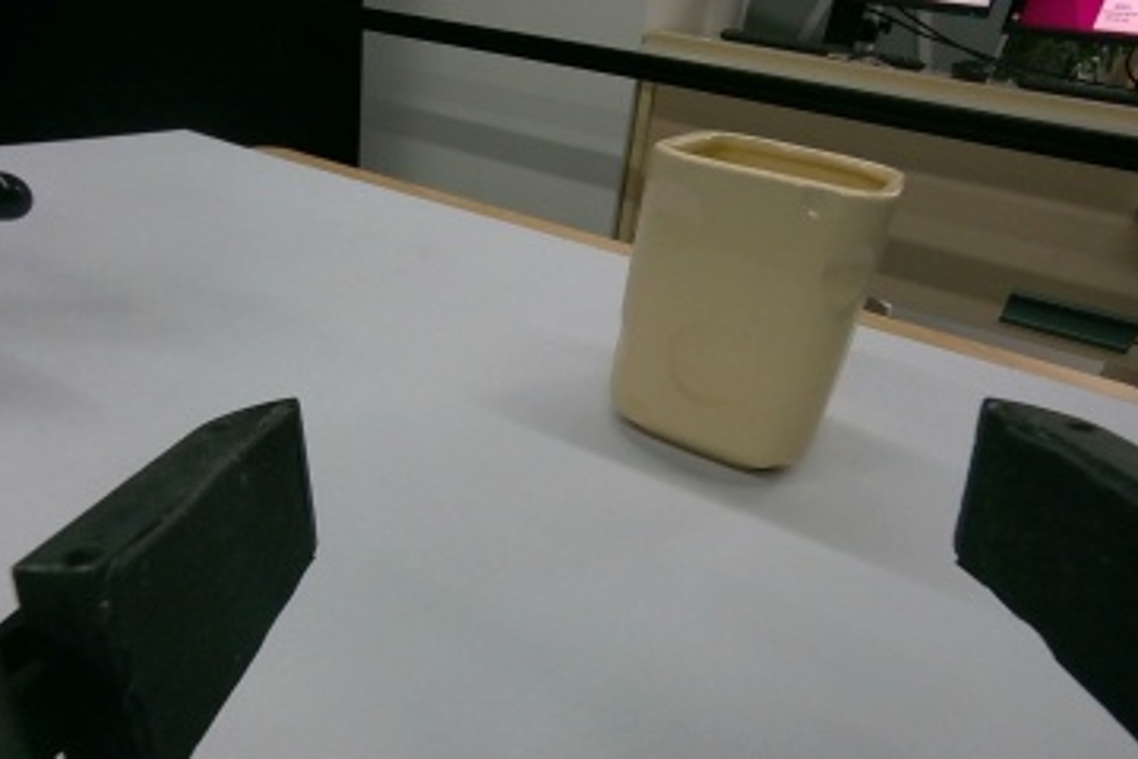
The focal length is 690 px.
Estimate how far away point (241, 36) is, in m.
1.31
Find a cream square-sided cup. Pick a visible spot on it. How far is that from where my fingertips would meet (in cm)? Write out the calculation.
Where the fingertips would meet: at (628, 419), depth ≈ 11.2 cm
Cream square-sided cup: at (753, 298), depth ≈ 22.7 cm
Forward = object depth - fingertip depth = 22.7 - 11.2 = 11.5 cm
Right of the fingertips ≈ 5.1 cm
Down from the fingertips ≈ -3.3 cm
Total distance = sqrt(forward^2 + right^2 + down^2) = sqrt(11.5^2 + 5.1^2 + (-3.3)^2) = 13.0 cm
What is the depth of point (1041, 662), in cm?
19.5
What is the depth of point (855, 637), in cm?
19.5
